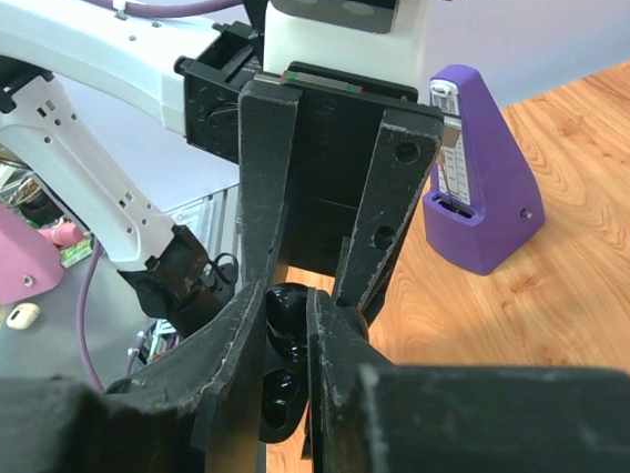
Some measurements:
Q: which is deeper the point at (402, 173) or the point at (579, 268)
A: the point at (579, 268)
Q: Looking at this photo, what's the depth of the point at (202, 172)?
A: 0.822 m
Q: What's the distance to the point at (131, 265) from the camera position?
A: 0.479 m
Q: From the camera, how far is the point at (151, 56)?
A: 0.276 m
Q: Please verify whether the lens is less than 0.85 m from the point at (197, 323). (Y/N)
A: Y
